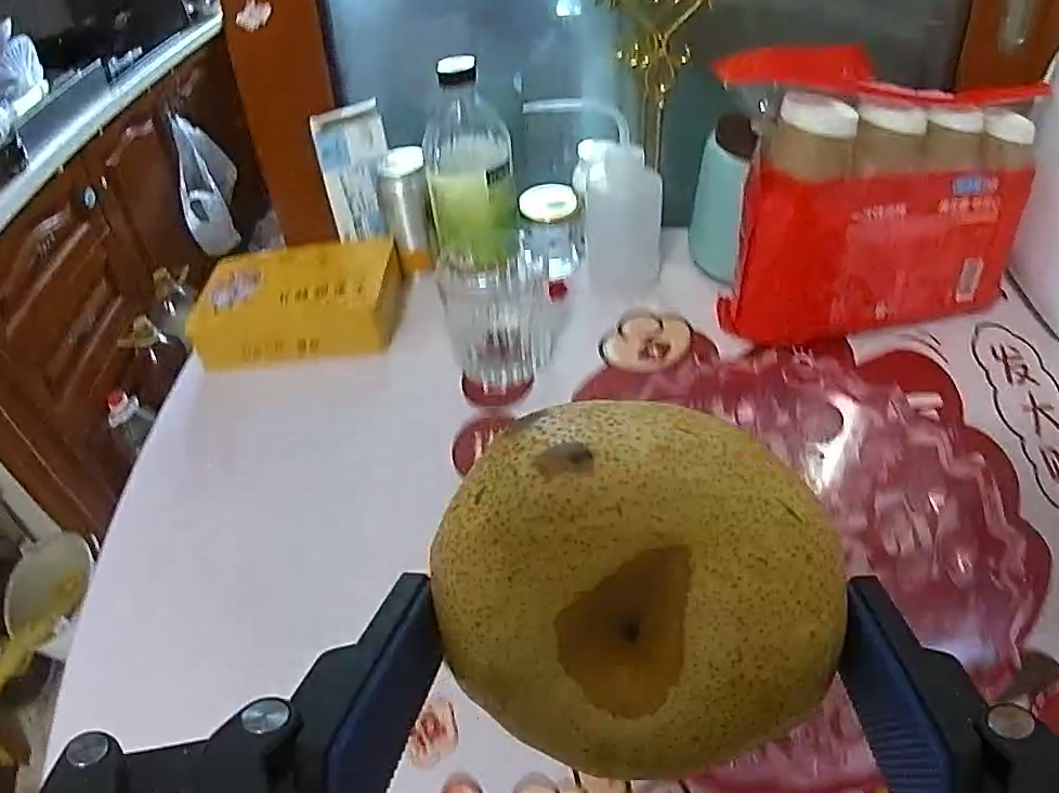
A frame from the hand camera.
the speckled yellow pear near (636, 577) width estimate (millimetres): 64
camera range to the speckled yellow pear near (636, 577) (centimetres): 9.3
